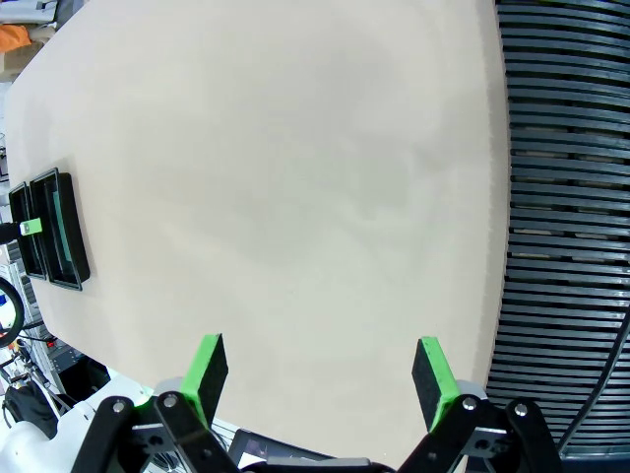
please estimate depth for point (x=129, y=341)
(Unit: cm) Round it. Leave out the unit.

47

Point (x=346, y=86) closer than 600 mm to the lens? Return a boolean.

true

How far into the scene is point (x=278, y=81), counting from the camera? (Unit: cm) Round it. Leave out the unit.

26

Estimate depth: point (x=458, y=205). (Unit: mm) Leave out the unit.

226

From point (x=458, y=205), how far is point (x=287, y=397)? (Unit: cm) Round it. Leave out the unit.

26

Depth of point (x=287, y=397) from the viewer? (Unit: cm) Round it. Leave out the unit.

35

